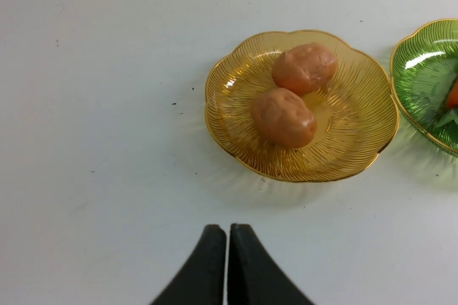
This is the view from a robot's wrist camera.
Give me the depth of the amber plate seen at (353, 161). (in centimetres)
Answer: 47.3 cm
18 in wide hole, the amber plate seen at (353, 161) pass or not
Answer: Yes
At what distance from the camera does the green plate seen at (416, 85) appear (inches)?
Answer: 21.5 in
